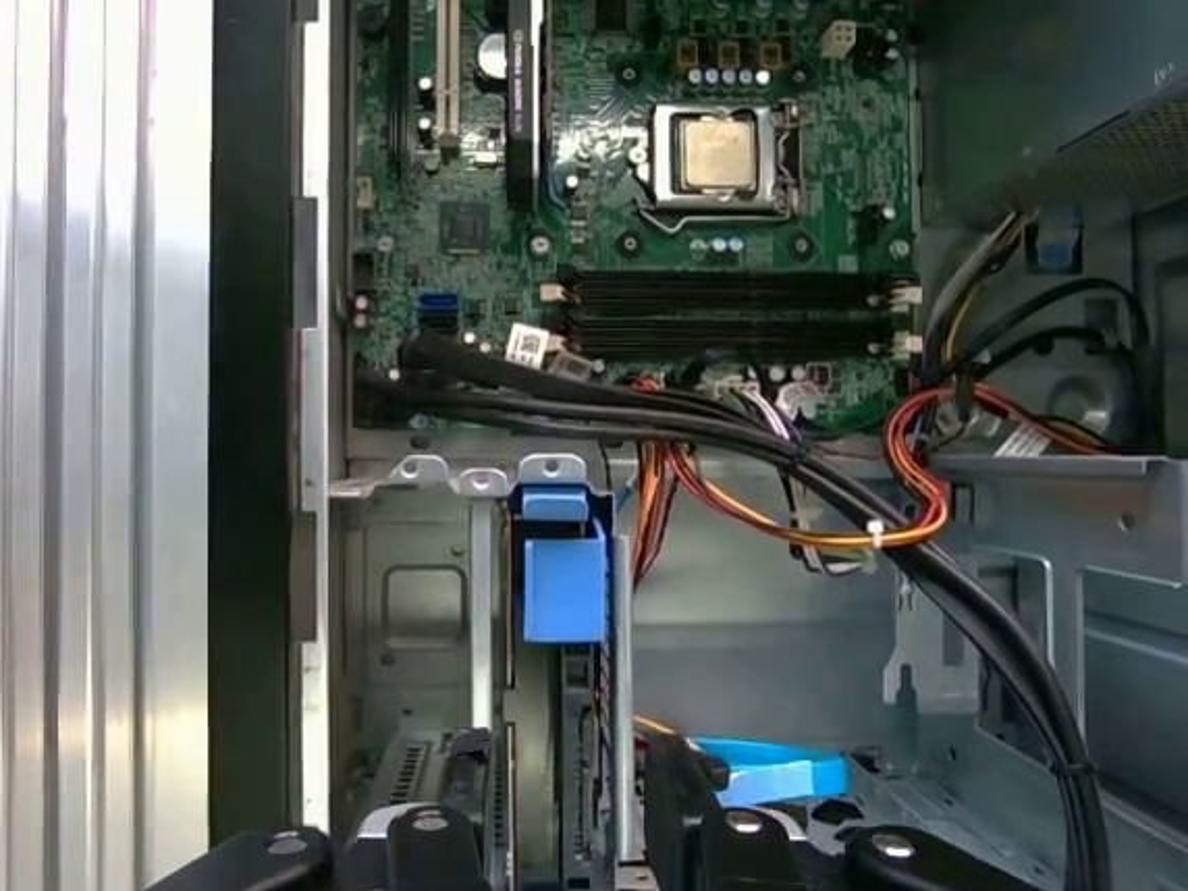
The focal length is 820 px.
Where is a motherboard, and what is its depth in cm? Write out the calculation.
Location: (636, 167)
Edge pixels: (354, 180), (912, 180)
Span in pixels = 912 - 354 = 558 px
Physical span: about 24.4 cm
Depth = focal length * physical span / span in pixels = 820 * 24.4 / 558 = 35.9 cm
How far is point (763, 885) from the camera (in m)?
0.091
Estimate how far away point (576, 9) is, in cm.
35.7
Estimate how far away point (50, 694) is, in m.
0.361
